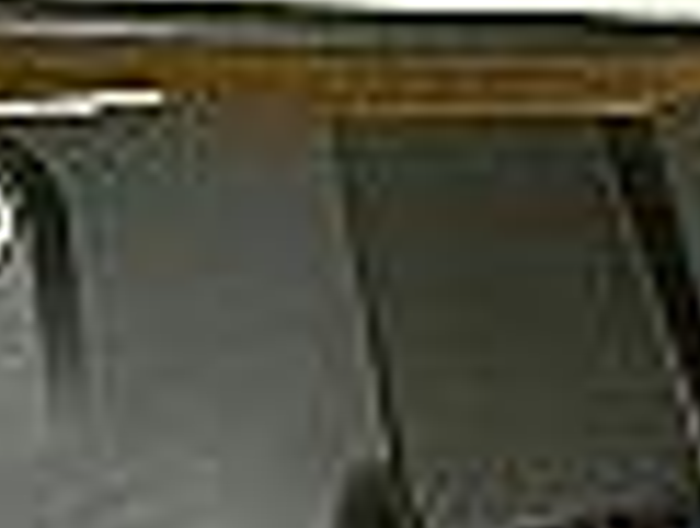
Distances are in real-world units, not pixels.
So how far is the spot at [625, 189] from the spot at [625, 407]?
about 0.134 m
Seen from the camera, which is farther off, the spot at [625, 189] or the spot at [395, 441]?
the spot at [625, 189]
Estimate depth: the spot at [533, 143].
about 0.609 m
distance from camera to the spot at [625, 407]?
about 0.551 m
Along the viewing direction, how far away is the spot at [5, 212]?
about 0.467 m
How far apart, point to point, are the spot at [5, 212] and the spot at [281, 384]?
about 0.135 m
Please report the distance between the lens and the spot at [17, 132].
about 0.489 m
